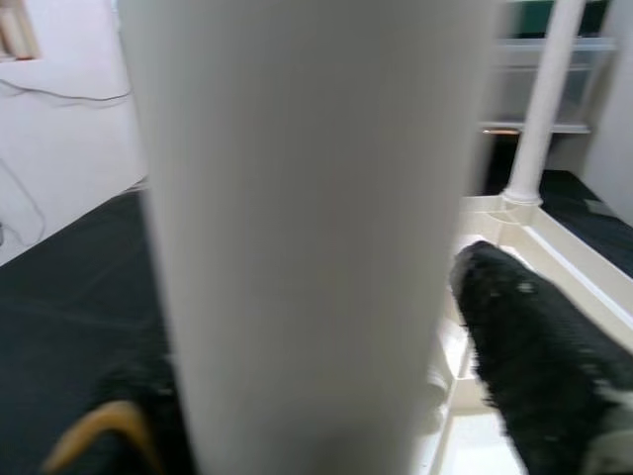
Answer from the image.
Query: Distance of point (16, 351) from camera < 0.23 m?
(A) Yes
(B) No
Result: (B)
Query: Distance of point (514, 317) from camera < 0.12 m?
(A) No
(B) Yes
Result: (B)
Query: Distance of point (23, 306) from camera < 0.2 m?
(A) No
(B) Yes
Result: (A)
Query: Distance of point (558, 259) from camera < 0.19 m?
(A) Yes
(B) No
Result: (B)
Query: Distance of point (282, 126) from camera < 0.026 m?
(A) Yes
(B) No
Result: (B)
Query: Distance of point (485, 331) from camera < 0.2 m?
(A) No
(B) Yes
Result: (B)
